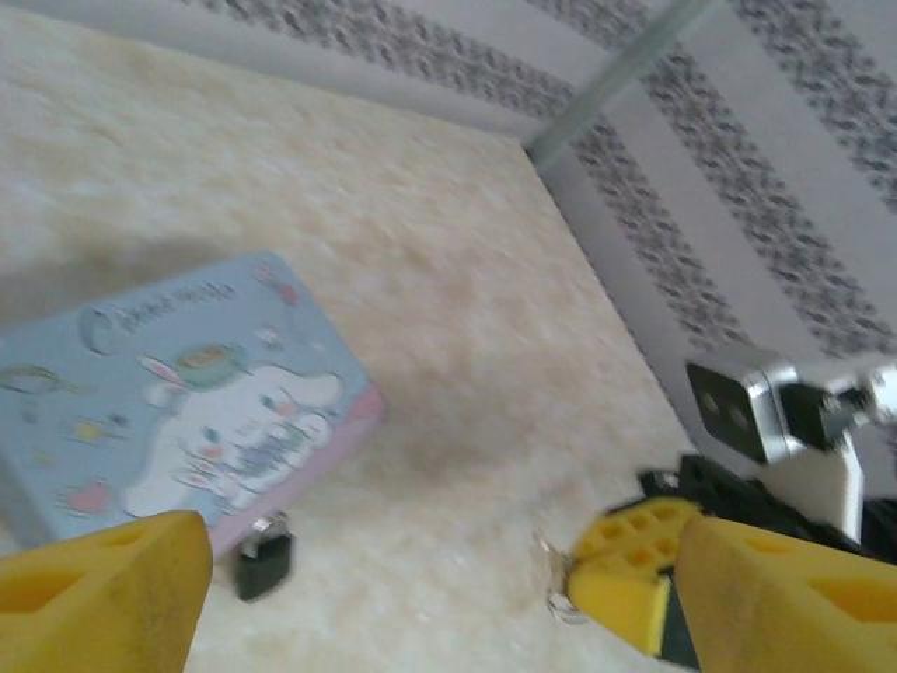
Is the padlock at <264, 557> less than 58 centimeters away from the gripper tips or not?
yep
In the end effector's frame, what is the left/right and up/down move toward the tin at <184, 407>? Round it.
left by 12 centimeters, then down by 7 centimeters
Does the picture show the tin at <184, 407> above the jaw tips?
yep
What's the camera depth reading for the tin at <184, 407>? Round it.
26 centimeters
